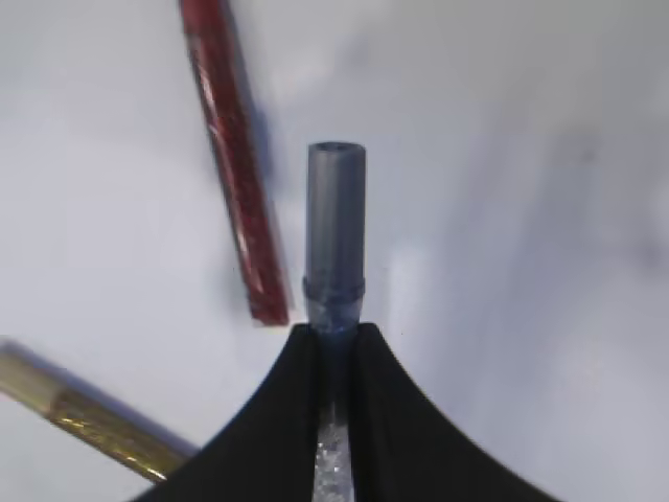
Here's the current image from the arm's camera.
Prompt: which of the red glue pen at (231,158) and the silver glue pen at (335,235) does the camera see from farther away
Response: the red glue pen

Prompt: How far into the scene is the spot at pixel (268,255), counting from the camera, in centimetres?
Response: 17.9 centimetres

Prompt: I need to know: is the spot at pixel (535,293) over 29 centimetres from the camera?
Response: no

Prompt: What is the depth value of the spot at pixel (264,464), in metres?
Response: 0.067 metres

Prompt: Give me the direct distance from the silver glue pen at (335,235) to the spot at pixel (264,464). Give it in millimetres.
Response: 49 millimetres

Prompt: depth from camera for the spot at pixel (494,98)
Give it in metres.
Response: 0.171 metres

